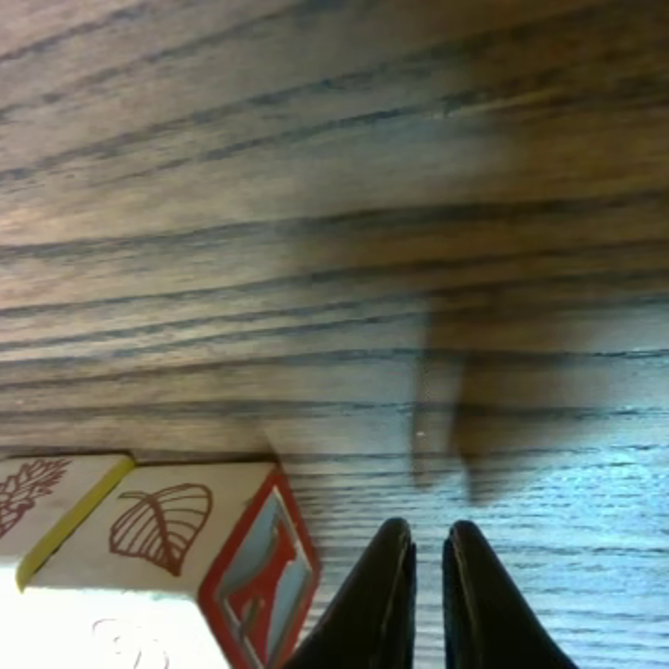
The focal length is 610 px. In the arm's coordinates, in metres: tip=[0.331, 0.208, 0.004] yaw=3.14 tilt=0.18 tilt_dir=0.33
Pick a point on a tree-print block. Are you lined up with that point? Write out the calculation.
Tree-print block: at (184, 565)
Where the gripper would land: (435, 502)
Offset right in the picture ≈ -0.033 m
Offset up in the picture ≈ 0.005 m, after correcting for the viewing angle (in raw pixels, the point is below the landing spot)
Picture right, in the arm's axes = (cos(yaw), sin(yaw)) = (cos(3.14), sin(3.14)) = (-1.000, 0.002)
Picture up, in the arm's axes = (-sin(yaw), cos(yaw)) = (-0.002, -1.000)
Move = offset right · picture right + offset up · picture up = -0.033 · (-1.000, 0.002) + 0.005 · (-0.002, -1.000) = (0.033, -0.005) m
Goal = tip + move = (0.331, 0.208) + (0.033, -0.005) = (0.364, 0.203) m
Distance to move = √(0.033² + (-0.005)²) = 0.033 m
Lined up (within 0.02 m)? 0.033 ≥ 0.02, so no
